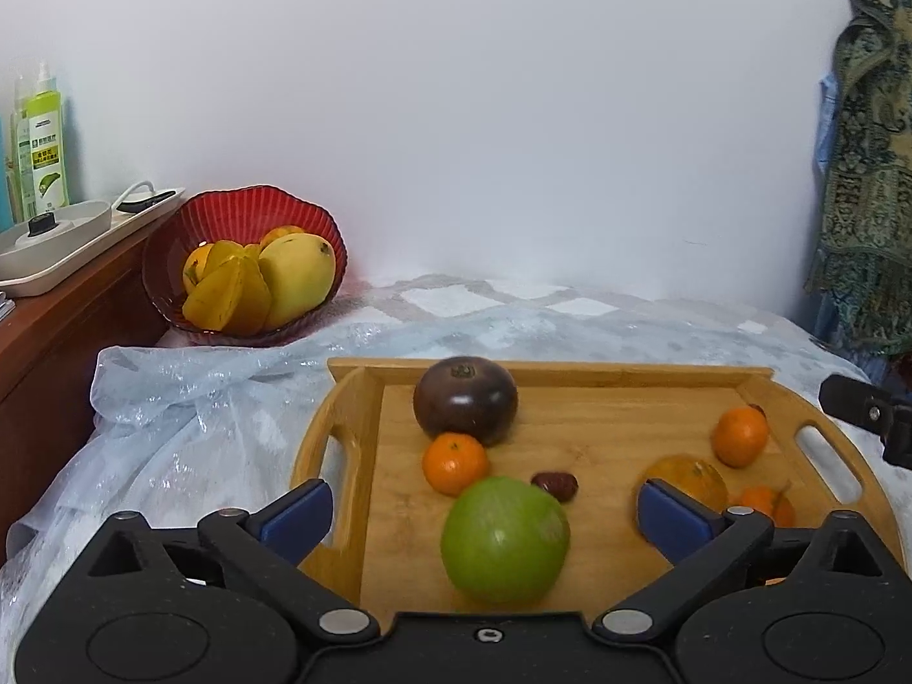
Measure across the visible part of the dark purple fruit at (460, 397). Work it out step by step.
True size: about 6.5 cm
Endpoints: (413, 391), (517, 406)
Size in pixels = sqrt((517 - 413)^2 + (406 - 391)^2) = 105 px
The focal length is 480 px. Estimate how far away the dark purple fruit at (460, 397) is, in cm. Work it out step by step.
Depth = focal length * true size / size in pixels = 480 * 6.5 / 105 = 29.7 cm
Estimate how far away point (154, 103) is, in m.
0.45
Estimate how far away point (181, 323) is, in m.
0.38
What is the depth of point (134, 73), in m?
0.42
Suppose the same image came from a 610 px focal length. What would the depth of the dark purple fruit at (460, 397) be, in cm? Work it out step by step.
Depth = focal length * true size / size in pixels = 610 * 6.5 / 105 = 37.8 cm
